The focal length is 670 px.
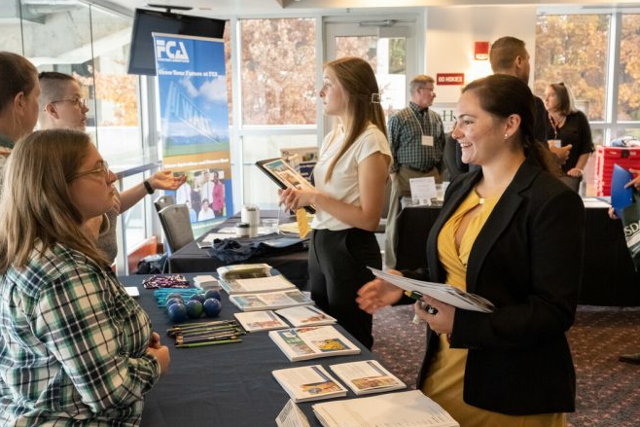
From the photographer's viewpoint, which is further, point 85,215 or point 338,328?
point 338,328

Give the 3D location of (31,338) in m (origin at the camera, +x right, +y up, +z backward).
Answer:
(-0.54, -0.23, -1.24)

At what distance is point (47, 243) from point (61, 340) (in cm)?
19

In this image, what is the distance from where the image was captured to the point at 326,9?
713cm

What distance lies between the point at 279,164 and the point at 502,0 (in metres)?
4.98

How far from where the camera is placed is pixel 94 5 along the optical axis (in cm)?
578

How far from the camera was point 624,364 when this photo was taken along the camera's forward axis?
3.94 meters

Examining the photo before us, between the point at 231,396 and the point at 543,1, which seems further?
the point at 543,1

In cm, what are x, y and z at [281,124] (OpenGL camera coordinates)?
(-44, 102, -771)

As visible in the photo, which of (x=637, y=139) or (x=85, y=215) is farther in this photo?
(x=637, y=139)

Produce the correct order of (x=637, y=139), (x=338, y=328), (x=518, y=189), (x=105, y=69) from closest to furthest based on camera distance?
(x=518, y=189) < (x=338, y=328) < (x=105, y=69) < (x=637, y=139)

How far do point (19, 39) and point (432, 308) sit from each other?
3.99 meters

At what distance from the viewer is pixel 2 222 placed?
130cm

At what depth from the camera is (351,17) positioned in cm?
747

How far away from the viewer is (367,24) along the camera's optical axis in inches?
295

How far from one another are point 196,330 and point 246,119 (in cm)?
581

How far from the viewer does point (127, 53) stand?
21.9 ft

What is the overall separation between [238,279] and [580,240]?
1.56 m

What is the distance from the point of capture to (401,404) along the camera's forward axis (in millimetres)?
1543

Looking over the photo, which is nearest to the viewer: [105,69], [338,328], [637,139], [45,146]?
[45,146]

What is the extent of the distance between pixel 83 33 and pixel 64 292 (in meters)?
5.02

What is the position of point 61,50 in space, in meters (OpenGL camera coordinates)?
(-2.03, 1.29, -5.27)

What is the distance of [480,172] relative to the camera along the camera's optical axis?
71.4 inches
